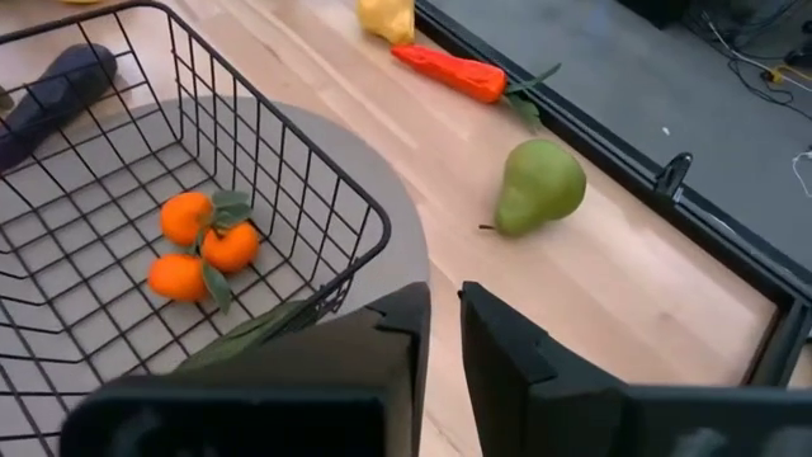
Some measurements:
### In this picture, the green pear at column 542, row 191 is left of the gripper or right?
My answer: right.

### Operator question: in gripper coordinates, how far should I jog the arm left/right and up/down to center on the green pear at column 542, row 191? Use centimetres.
It's 11.9 centimetres to the right and 4.6 centimetres down.

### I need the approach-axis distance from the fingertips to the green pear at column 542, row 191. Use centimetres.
27.8 centimetres.

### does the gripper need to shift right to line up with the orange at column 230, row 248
No

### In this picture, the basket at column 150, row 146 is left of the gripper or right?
Left, that's it.

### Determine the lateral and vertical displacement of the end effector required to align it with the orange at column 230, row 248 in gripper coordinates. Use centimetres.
The alignment correction needed for the orange at column 230, row 248 in the tool frame is 15.2 centimetres to the left and 7.4 centimetres down.

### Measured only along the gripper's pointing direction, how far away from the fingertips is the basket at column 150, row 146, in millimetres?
309 millimetres along the approach axis.

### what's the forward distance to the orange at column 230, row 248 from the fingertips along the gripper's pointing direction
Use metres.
Still 0.207 metres.

